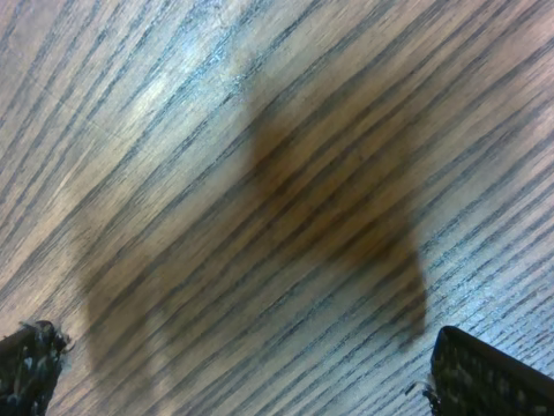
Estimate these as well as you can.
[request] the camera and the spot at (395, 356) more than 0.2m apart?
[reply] No
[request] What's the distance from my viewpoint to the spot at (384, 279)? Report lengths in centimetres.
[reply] 10.3cm from the camera.
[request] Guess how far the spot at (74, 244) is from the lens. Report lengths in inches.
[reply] It's 4.1in away.
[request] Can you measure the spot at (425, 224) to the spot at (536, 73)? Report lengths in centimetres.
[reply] They're about 4.2cm apart.
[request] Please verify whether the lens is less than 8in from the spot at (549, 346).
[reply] Yes
